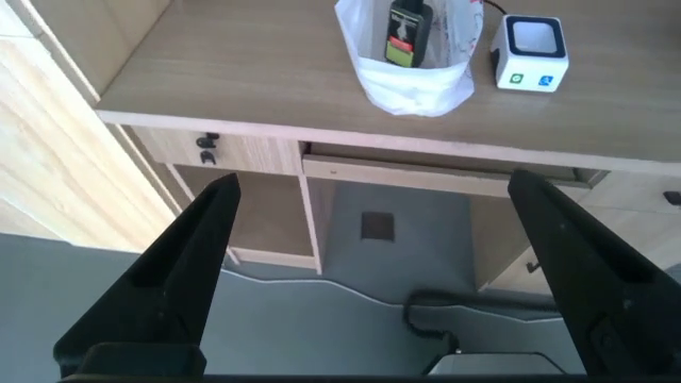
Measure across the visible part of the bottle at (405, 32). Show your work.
Physical span ≈ 6.1 cm
Opposite edges: (388, 30), (427, 35)
Span in pixels = √((427 − 388)² + (35 − 30)²) = 39 px
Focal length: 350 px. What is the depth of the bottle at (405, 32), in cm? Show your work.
Distance from the camera = focal length × physical span / span in pixels = 350 × 6.1 / 39 = 54.7 cm
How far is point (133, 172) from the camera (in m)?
0.687
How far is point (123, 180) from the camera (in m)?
0.717
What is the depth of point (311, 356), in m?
1.004
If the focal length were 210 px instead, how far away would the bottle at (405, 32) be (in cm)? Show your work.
Distance from the camera = focal length × physical span / span in pixels = 210 × 6.1 / 39 = 32.8 cm
